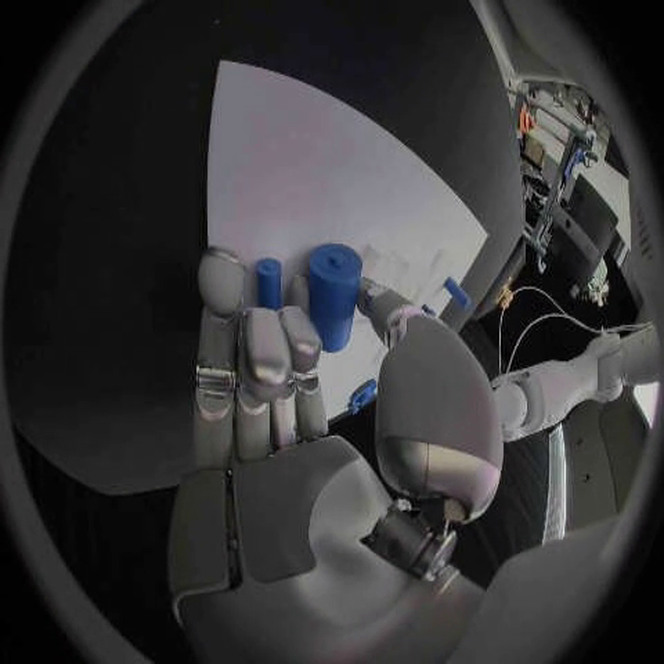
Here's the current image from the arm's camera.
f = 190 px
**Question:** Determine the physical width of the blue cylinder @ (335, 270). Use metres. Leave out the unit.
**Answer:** 0.028

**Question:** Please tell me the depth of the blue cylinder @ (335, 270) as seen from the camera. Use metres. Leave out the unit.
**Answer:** 0.104

